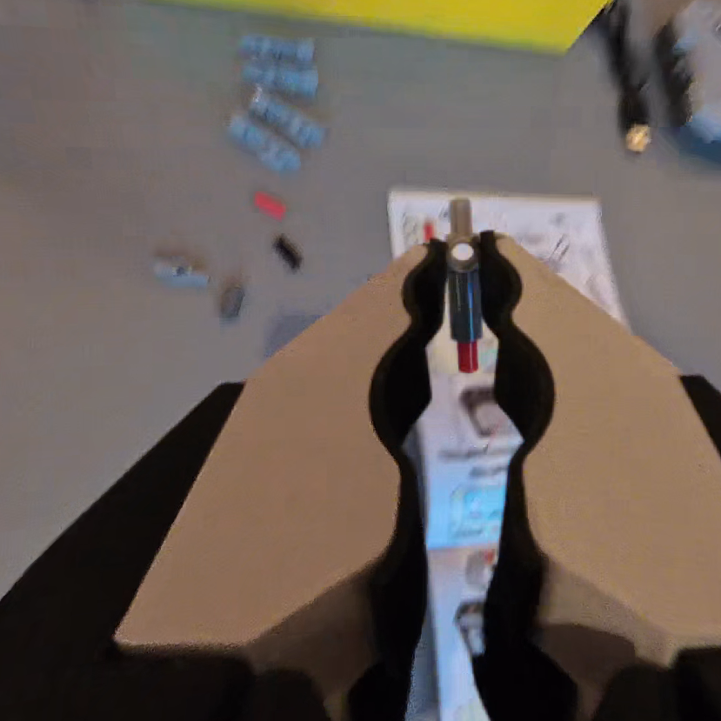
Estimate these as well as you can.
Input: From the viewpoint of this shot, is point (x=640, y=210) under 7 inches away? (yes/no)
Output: no
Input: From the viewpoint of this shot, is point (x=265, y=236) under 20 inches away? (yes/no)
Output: yes
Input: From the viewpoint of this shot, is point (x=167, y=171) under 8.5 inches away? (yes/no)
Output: no
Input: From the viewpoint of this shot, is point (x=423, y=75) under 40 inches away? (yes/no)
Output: yes
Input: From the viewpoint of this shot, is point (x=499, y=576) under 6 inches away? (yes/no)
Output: no
